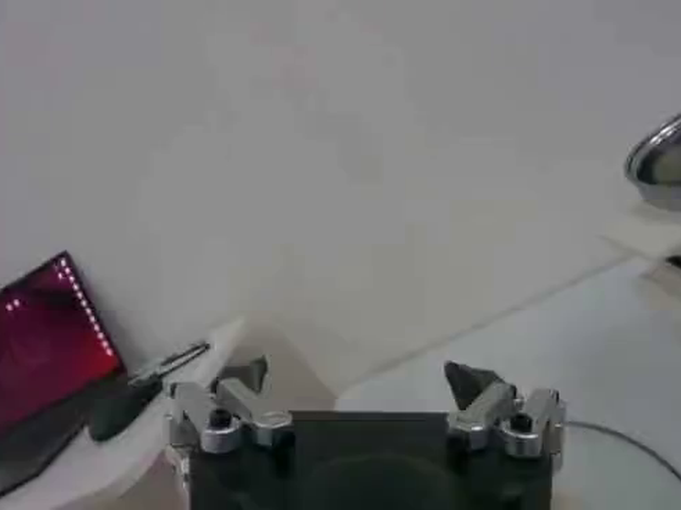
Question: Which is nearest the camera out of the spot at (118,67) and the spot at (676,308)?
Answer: Should be the spot at (676,308).

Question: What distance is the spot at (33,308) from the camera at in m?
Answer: It's 0.798 metres away.

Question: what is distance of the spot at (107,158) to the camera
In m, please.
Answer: It's about 0.731 metres away.

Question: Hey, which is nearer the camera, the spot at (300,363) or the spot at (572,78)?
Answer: It looks like the spot at (572,78) is nearer.

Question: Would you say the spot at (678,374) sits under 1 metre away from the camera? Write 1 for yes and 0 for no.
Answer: 1

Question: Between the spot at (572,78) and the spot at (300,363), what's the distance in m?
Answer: 0.612 metres or so.

